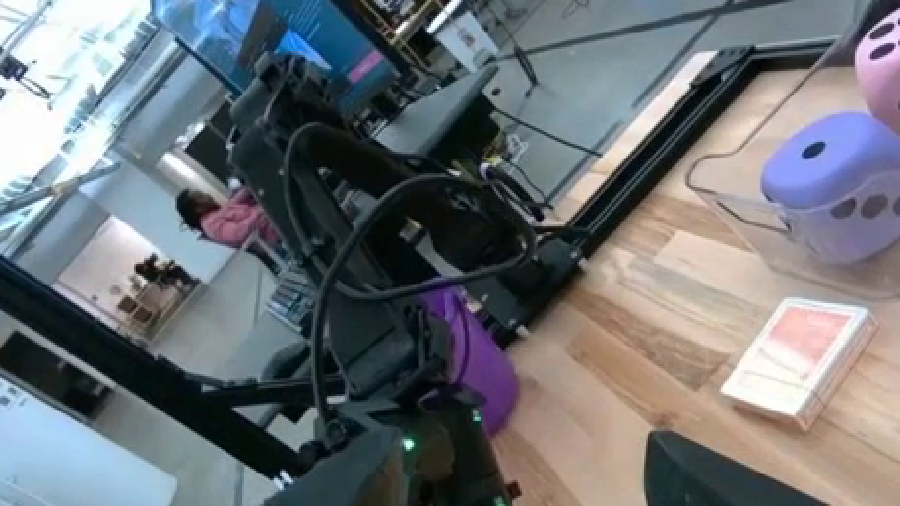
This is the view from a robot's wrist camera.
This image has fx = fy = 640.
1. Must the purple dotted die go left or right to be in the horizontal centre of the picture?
Left.
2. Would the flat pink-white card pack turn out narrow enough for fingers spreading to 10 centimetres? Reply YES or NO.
YES.
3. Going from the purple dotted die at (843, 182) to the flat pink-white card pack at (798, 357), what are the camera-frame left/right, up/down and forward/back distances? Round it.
Left by 3 centimetres / down by 12 centimetres / forward by 1 centimetre.
